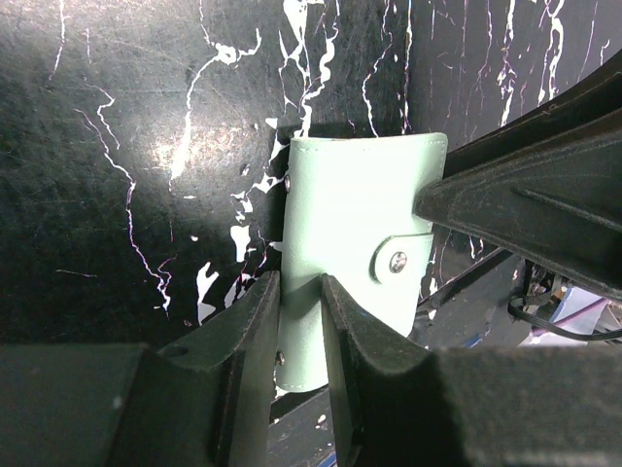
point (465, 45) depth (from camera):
172 millimetres
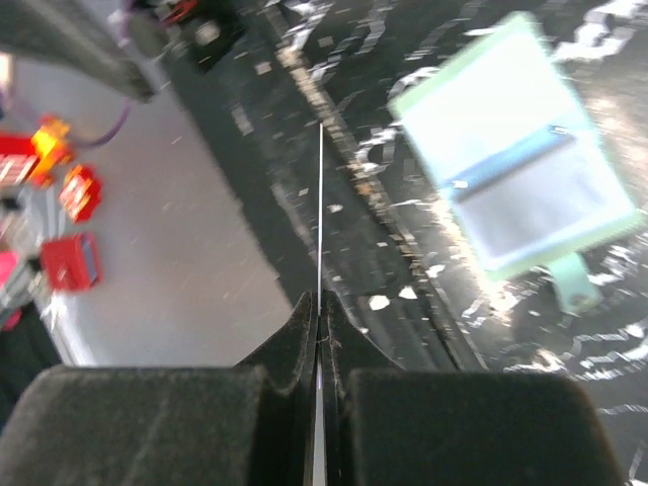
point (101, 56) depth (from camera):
90 millimetres
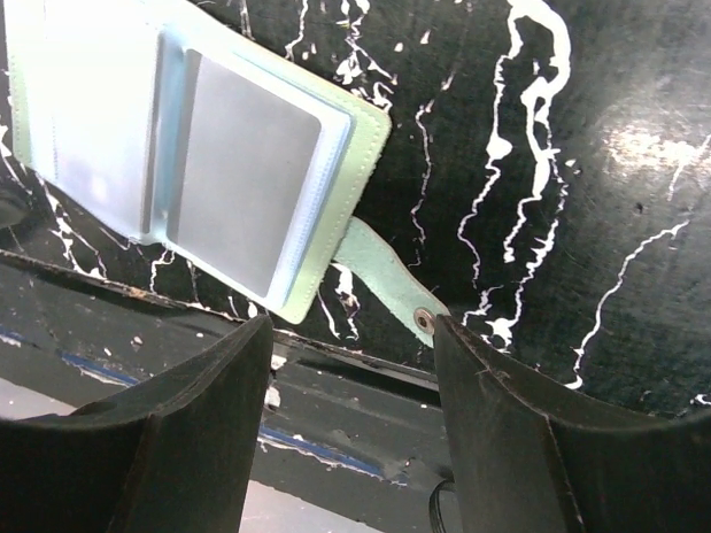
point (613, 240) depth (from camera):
142 millimetres
